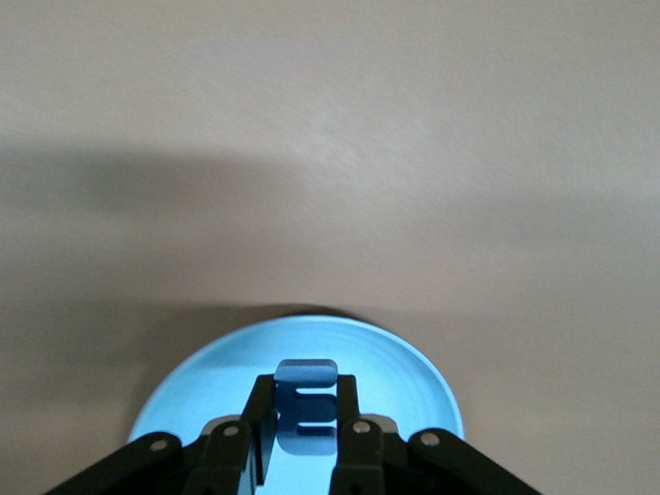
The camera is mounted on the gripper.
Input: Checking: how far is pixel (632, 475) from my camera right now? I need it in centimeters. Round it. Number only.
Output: 31
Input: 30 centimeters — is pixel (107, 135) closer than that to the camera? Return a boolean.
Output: True
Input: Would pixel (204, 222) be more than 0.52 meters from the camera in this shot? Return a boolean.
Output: False
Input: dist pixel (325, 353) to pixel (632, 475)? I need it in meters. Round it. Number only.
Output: 0.27
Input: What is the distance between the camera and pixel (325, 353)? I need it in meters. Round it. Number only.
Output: 0.23
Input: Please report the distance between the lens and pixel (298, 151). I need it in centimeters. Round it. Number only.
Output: 22
